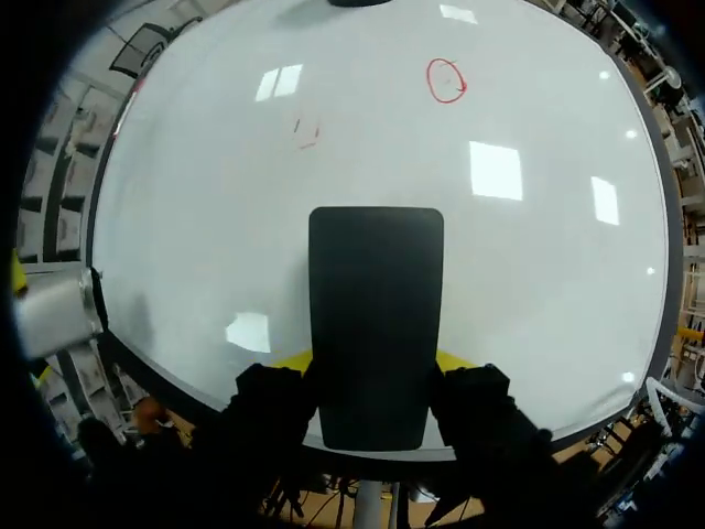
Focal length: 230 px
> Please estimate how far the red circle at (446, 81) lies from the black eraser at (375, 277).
~15.9 centimeters
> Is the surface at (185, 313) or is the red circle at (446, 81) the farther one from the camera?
the surface at (185, 313)
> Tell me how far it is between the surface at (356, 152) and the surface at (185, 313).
~18.5 centimeters
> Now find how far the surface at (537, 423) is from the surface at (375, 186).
~23.4 centimeters
